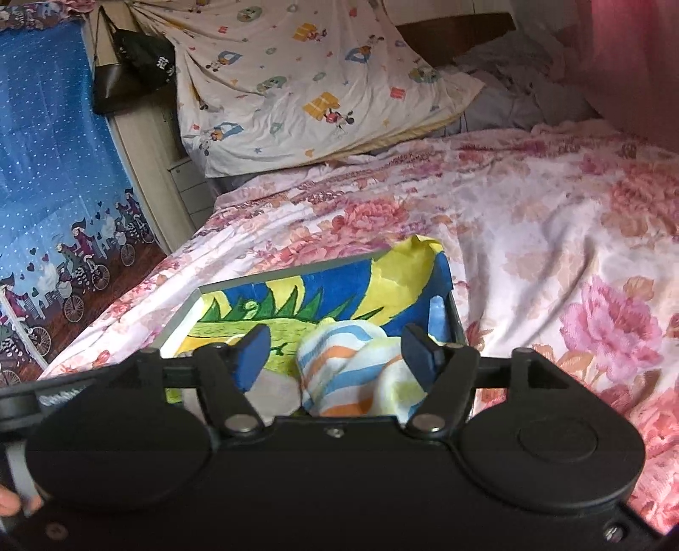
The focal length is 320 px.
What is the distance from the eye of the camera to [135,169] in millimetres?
1201

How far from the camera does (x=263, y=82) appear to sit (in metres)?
1.060

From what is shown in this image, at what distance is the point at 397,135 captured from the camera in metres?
0.810

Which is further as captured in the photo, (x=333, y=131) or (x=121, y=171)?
(x=121, y=171)

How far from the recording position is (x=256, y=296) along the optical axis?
0.338 meters

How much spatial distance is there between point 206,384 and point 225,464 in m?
0.027

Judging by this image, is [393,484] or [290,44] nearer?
[393,484]

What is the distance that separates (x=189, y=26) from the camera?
1.148 metres

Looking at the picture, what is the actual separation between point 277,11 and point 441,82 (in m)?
1.002

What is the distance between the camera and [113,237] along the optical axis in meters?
0.999

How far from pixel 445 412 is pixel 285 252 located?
0.396m

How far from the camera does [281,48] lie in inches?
43.94

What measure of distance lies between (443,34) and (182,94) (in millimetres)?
1266

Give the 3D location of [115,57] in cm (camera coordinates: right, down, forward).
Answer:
(-117.8, -110.2, 100.5)

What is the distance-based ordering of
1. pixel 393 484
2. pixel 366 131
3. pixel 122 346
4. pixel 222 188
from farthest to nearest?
pixel 222 188 → pixel 366 131 → pixel 122 346 → pixel 393 484

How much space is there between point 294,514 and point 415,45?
170.2 cm

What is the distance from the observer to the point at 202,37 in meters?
1.161

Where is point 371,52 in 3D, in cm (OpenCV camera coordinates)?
(8.9, -72.9, 86.9)

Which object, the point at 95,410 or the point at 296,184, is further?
the point at 296,184

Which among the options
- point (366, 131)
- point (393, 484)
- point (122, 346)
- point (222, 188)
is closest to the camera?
point (393, 484)

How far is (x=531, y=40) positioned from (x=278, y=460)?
139.8 centimetres

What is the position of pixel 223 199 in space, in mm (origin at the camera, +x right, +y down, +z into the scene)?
(-371, -219, 901)

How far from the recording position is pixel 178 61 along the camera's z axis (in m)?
1.081
